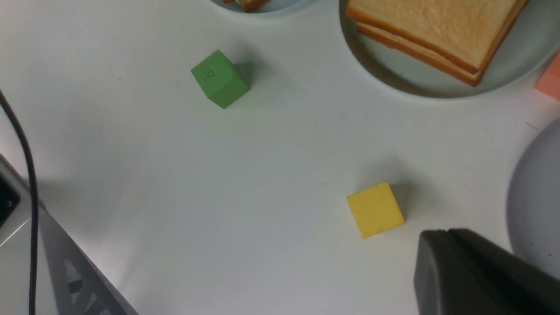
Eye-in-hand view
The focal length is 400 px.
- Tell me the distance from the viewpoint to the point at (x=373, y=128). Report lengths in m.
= 0.358
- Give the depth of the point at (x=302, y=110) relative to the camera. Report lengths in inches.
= 15.0
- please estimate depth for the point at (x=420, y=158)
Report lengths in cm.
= 34.2
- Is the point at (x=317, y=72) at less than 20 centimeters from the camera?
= No.
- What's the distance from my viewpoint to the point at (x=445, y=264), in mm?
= 90
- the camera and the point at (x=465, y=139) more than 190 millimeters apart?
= Yes.
